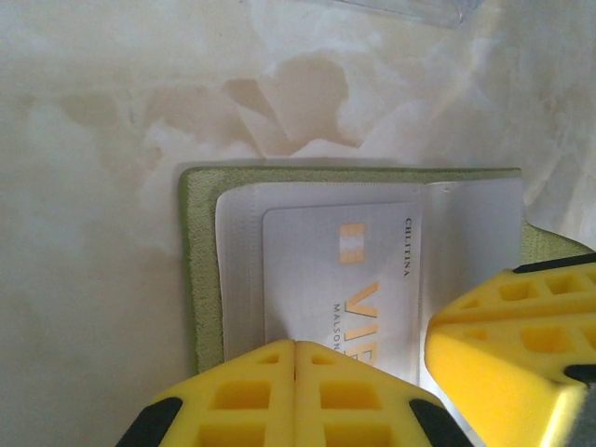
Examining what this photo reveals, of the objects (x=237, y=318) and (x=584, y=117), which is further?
(x=584, y=117)

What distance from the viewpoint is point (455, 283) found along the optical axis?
142mm

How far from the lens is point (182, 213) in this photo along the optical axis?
3.41 inches

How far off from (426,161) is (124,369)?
0.382 ft

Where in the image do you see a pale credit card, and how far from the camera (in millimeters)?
[325, 270], 105 millimeters

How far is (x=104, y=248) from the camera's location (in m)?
0.078

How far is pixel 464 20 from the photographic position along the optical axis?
0.140 meters

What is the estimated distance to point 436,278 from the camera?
5.29 inches

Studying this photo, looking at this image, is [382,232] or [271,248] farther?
[382,232]

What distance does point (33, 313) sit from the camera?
0.236ft

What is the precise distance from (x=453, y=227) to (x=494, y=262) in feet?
0.109

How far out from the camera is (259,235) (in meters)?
0.095

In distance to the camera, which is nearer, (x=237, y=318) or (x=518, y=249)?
(x=237, y=318)

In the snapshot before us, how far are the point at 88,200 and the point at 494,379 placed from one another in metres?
0.102

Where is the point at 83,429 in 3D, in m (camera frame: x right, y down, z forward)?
(-0.045, 0.044, 0.078)

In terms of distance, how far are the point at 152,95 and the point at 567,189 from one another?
0.224 metres

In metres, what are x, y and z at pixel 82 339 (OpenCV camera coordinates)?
(-0.044, 0.024, 0.077)

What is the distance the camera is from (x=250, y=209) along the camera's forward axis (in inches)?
3.69
